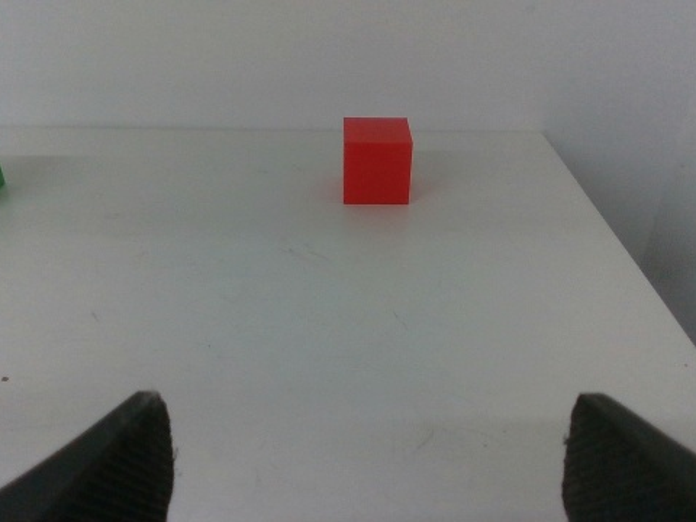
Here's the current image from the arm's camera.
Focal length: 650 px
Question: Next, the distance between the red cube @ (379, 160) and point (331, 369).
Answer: Roughly 7.5 inches.

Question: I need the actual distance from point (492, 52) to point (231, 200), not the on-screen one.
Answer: Roughly 11.0 inches.

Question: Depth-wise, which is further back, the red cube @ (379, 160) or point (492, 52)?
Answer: Point (492, 52).

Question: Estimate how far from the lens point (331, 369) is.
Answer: Roughly 13.4 inches.

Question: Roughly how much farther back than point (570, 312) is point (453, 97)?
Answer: Roughly 9.2 inches.

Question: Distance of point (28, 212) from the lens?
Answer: Roughly 18.8 inches.

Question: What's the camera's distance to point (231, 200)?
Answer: Roughly 19.7 inches.

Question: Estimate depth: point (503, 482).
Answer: Roughly 11.1 inches.

